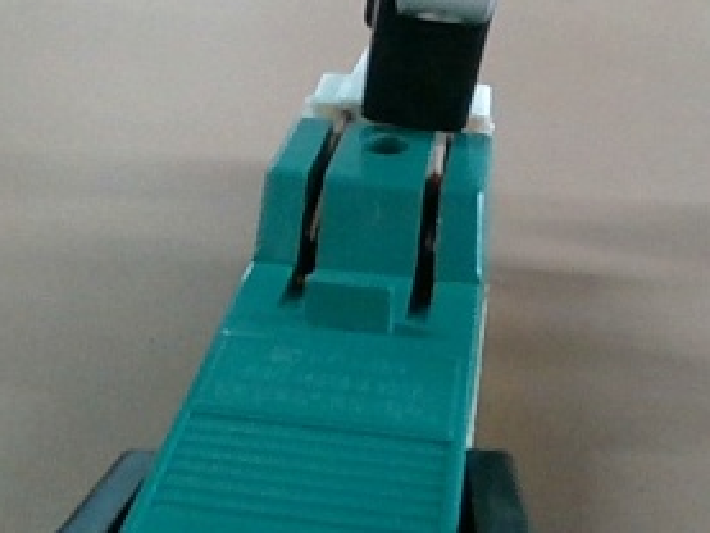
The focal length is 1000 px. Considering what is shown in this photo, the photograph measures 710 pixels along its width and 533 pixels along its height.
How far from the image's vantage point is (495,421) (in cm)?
19.5

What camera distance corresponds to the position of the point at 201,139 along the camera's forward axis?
0.308 meters

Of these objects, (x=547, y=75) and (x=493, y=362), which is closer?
(x=493, y=362)

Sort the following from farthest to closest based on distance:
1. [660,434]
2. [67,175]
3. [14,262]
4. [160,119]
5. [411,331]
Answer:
[160,119], [67,175], [14,262], [660,434], [411,331]

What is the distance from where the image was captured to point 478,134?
201 millimetres

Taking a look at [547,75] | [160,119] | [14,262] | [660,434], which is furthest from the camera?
[547,75]

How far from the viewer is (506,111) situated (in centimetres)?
33.4

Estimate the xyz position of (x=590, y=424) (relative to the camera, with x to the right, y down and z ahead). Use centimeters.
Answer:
(4.6, 3.0, 19.5)

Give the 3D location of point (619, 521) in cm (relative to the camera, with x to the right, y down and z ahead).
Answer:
(4.5, 4.3, 17.3)

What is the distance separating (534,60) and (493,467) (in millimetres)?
257

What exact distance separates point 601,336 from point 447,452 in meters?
0.086

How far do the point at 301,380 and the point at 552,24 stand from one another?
0.305 metres

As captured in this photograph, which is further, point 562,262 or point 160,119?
point 160,119

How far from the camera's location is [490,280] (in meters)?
0.239

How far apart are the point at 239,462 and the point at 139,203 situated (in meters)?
0.141

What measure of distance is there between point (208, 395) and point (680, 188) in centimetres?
18.1

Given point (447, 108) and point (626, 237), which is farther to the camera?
point (626, 237)

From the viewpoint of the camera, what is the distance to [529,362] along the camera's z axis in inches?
8.34

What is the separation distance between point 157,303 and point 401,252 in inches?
2.91

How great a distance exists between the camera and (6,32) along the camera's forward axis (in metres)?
0.392

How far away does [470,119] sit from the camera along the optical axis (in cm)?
20.5

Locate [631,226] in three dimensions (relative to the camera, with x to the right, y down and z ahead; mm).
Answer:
(74, -11, 264)

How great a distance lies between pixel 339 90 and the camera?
21.1 centimetres
